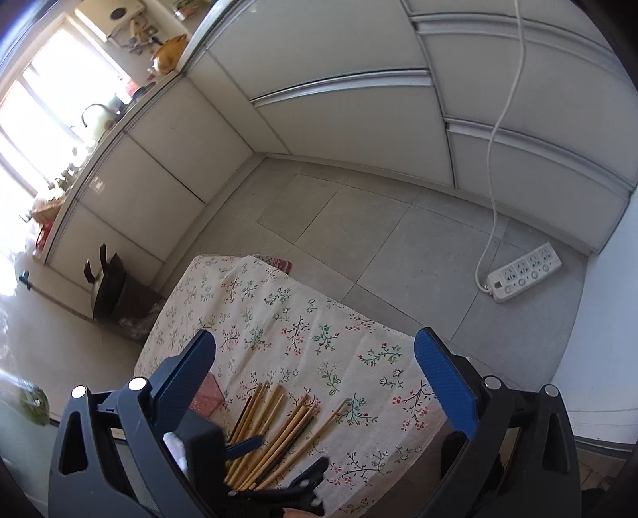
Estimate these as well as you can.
**Camera-to-dark pot seen at (108, 283) range? [cm] Round it. Use a full sentence.**
From where the picture was taken, the dark pot seen at (108, 283) is about 76 cm away.

**What's the depth of the white power strip seen at (522, 273) in this frame? [cm] Round it. Use a full sentence.**
The distance between the camera and the white power strip seen at (522, 273) comes out to 41 cm.

**Quick one: depth of point (125, 265)? [cm] Round it. Use a full sentence.**
Point (125, 265) appears at a camera distance of 102 cm.

**quick q: point (234, 180) under 200 cm from the cam?**
Yes

